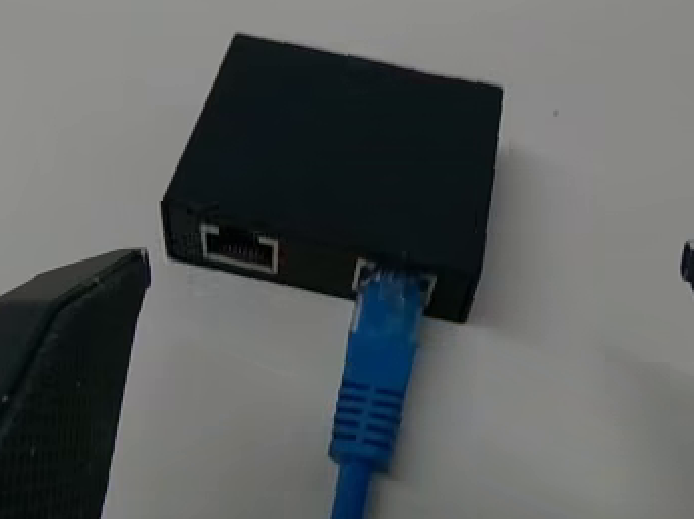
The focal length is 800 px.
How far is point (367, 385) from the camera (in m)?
0.134
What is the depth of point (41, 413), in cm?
6.8
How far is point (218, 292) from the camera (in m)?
0.159
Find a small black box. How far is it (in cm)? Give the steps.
Pixel: (332, 165)
Endpoints: (187, 144), (487, 205)
Span in the image = √((487 − 187)² + (205 − 144)²) = 306 px
True span ≈ 5.6 cm
Distance from the camera = focal length × true span ÷ span in the image = 800 × 5.6 ÷ 306 = 14.6 cm
